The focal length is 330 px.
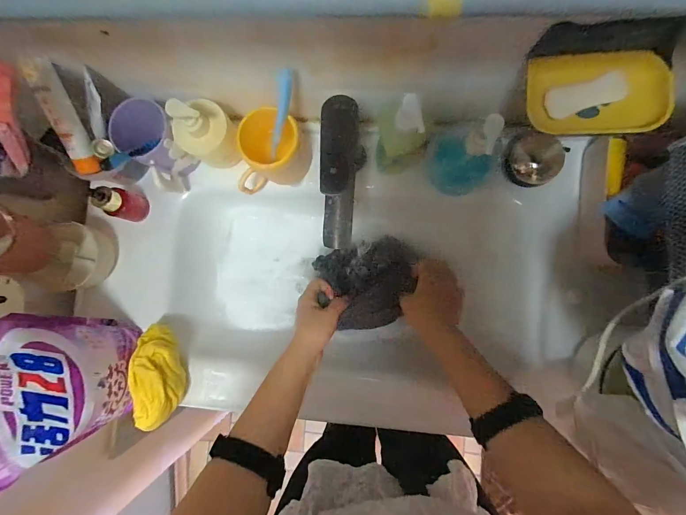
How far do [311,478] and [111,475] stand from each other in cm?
54.5

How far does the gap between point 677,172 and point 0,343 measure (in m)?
0.76

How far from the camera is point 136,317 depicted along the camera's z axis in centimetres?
56.4

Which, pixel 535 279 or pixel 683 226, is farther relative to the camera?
pixel 535 279

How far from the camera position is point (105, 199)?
498 millimetres

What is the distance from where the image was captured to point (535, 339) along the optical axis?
50.3 centimetres

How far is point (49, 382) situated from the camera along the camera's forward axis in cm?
40.8

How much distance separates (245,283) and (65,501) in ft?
1.70

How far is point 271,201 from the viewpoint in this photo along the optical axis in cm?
64.7

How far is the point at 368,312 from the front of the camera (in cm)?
52.3

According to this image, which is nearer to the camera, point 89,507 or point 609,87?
point 609,87

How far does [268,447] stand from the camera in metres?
0.36

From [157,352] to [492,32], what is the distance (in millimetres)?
623

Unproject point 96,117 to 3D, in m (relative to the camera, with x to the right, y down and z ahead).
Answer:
(-0.357, -0.203, 0.480)

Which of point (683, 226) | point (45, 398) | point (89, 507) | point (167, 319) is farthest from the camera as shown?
point (89, 507)

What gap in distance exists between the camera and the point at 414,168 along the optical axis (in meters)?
0.52

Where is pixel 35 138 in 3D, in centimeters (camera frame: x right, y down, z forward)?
(-43.9, -16.9, 47.4)

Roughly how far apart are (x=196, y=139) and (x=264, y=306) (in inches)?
12.35

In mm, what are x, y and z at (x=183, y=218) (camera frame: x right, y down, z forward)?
(-275, -67, 573)

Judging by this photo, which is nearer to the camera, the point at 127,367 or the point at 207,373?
the point at 127,367

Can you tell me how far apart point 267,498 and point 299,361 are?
144mm

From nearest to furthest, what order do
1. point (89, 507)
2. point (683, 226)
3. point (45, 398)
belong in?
1. point (683, 226)
2. point (45, 398)
3. point (89, 507)

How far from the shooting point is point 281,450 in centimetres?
36.6
